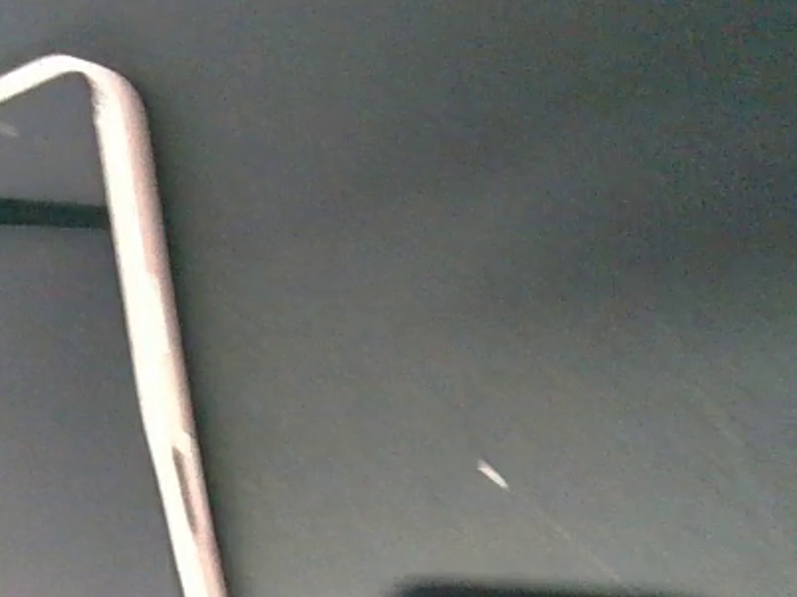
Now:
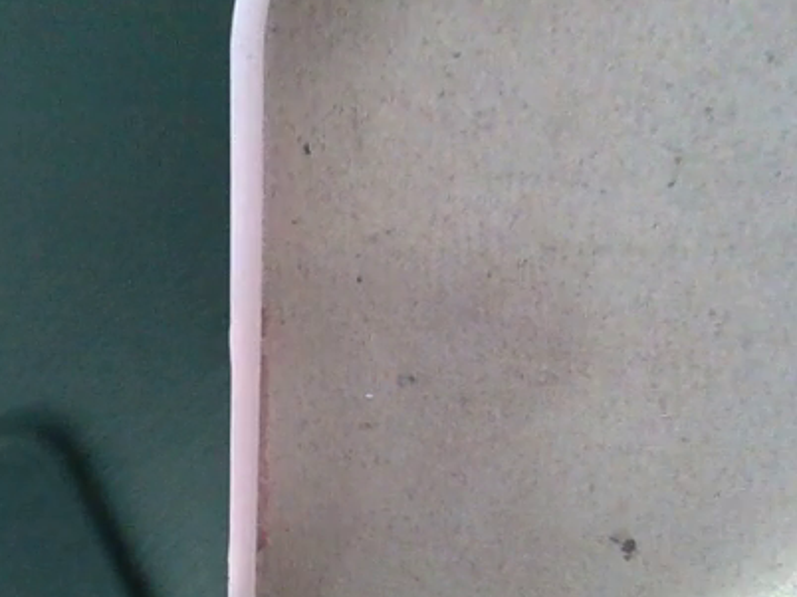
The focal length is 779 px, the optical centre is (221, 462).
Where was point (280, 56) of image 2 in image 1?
out of view
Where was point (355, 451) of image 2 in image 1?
out of view
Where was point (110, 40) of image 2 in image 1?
out of view
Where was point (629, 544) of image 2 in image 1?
out of view
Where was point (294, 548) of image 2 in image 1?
out of view
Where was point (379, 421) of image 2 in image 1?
out of view
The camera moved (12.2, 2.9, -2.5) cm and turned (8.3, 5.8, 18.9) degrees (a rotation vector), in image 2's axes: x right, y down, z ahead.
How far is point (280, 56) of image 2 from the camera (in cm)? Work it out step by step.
In image 1: out of view, so can't triangulate
Depth by eye ≈ 13.2 cm
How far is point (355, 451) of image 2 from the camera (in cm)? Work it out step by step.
In image 1: out of view, so can't triangulate
Depth by eye ≈ 14.2 cm
